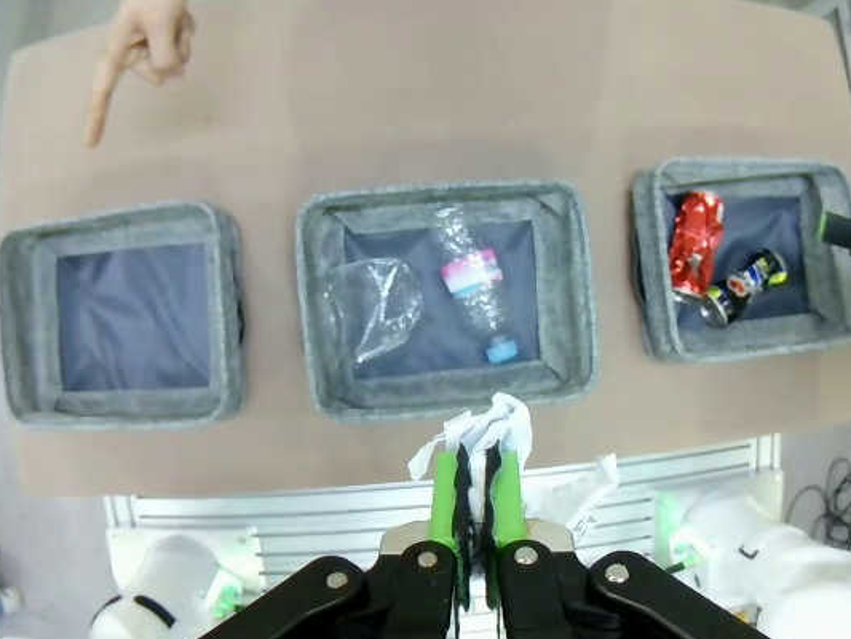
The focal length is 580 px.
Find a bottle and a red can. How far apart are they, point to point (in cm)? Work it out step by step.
Bottle: at (471, 270), depth ≈ 57.7 cm
Red can: at (698, 234), depth ≈ 59.5 cm
Gap in the image plane ≈ 25.9 cm
Depth gap = 59.5 - 57.7 = 1.8 cm
Straight-line distance = sqrt(gap in the image plane^2 + depth gap^2) = sqrt(25.9^2 + 1.8^2) = 26.0 cm
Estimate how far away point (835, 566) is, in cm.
52.3
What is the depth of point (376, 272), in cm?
58.2
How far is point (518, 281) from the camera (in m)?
0.628
